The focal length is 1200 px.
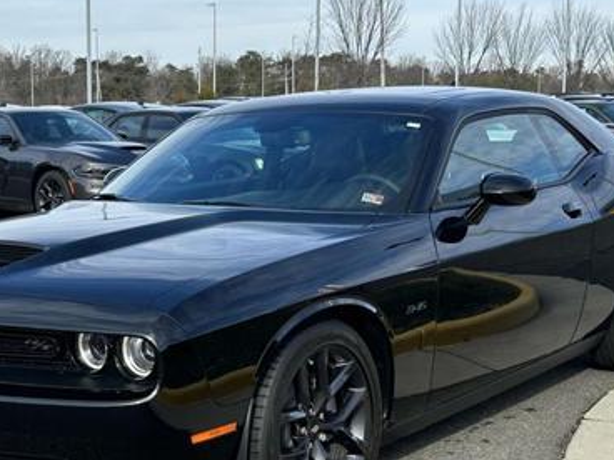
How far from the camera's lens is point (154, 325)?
11.1 ft

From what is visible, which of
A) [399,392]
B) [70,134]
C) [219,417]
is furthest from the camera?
[70,134]

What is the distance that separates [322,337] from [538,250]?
163 centimetres

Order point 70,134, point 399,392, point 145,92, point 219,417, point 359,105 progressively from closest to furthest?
point 219,417
point 399,392
point 359,105
point 70,134
point 145,92

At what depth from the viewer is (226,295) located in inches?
142

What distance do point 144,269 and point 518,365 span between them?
6.75ft

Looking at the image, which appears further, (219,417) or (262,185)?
(262,185)

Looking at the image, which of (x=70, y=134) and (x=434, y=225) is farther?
(x=70, y=134)

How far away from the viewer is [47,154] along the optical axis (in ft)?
48.7

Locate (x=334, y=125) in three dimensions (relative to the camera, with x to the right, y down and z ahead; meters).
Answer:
(0.11, -0.44, 5.04)

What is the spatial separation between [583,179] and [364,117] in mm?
1353

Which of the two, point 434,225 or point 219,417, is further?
point 434,225

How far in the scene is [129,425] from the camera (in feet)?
11.1

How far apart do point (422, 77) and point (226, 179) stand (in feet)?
213

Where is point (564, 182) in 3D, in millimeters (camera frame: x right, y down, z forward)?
(1212, -223, 5690)

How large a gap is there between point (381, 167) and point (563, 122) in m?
1.58

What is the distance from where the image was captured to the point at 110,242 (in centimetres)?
414

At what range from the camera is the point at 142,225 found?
4.39 m

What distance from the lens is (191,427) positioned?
346cm

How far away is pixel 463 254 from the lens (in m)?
4.67

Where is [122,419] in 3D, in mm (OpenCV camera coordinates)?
(-527, 541, 3383)

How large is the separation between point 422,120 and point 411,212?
54cm

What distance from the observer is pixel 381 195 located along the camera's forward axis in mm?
4679
